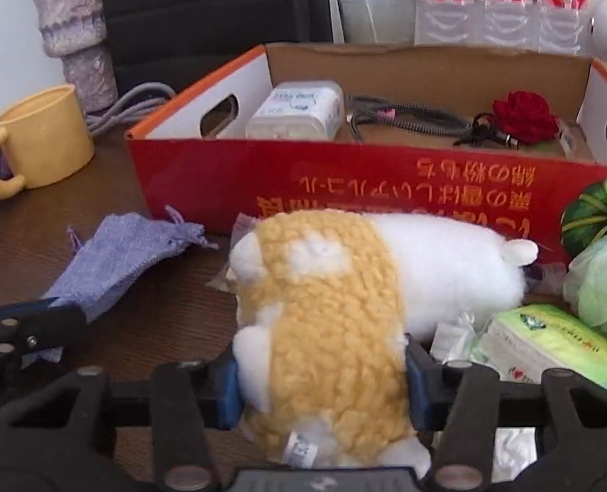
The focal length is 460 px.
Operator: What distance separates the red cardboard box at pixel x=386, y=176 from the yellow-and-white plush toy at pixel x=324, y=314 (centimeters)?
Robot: 12.7 centimeters.
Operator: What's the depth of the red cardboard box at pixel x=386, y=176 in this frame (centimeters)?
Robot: 23.0 centimeters.
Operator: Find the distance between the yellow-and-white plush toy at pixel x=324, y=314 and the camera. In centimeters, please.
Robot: 12.1 centimeters.
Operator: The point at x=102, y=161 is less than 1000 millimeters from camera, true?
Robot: Yes.
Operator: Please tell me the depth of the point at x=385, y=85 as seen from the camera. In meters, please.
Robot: 0.423 meters.
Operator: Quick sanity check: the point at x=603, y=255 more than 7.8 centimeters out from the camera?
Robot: Yes.
